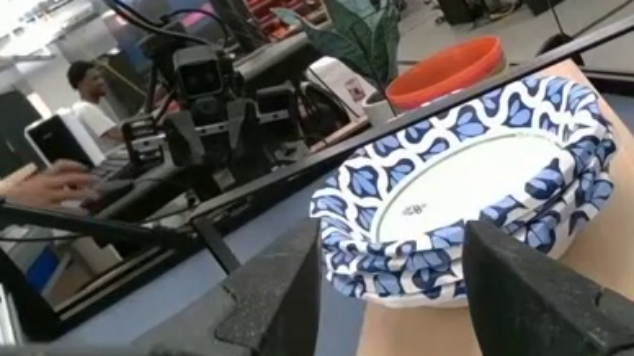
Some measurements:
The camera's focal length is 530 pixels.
Using depth, how far is the spot at (631,322) from the spot at (482,57)? approximately 51.4 centimeters
The spot at (605,320) and the spot at (154,82): how much farther off is the second one? approximately 56.8 centimeters
need distance the spot at (249,66) to the spot at (605,320) approximately 146.2 centimeters
Looking at this photo, what's the depth of the spot at (482,57)? approximately 53.8 centimeters
which one closer to camera, the spot at (249,66) or the spot at (169,31)? the spot at (169,31)
Need the farther of the spot at (77,25) and the spot at (631,322) from the camera. the spot at (77,25)
